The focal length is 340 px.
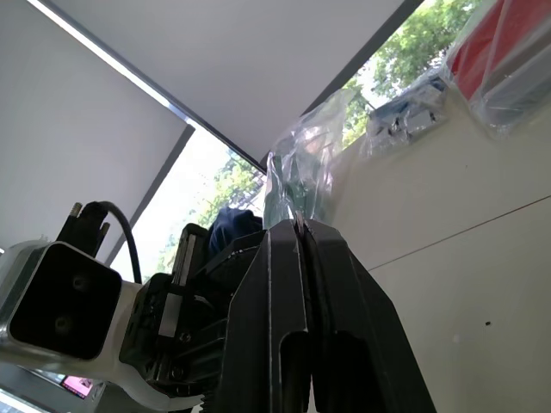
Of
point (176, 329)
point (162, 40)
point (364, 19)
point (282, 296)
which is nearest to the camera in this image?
point (282, 296)

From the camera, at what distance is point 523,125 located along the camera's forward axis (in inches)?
12.20

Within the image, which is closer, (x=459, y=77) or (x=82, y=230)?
(x=82, y=230)

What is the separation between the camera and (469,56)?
38.0cm

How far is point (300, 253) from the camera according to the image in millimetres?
76

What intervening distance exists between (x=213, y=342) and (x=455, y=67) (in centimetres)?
42.5

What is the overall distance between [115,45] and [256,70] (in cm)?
39.5

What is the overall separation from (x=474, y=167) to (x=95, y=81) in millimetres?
982

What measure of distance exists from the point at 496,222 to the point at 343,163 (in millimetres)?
347

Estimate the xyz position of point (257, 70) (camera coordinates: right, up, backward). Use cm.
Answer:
(-2.9, 31.2, -78.1)

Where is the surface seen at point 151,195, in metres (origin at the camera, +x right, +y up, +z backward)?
(-0.384, 0.034, -1.092)

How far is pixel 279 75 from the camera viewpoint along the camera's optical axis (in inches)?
30.33

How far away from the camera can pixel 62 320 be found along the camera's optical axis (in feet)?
0.454

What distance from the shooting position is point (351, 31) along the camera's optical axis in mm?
663

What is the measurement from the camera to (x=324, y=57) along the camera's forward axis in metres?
0.709

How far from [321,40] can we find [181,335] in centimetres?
68.7

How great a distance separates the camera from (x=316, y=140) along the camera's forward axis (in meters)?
0.645

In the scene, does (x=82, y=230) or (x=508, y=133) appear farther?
(x=508, y=133)

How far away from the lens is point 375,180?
508 mm

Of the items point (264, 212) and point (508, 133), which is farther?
point (264, 212)

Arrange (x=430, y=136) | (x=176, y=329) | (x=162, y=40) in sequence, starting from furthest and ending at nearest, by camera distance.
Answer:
(x=162, y=40)
(x=430, y=136)
(x=176, y=329)

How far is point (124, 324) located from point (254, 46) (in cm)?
71.8

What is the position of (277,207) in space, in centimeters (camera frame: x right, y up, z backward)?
(1.3, -0.3, -61.1)
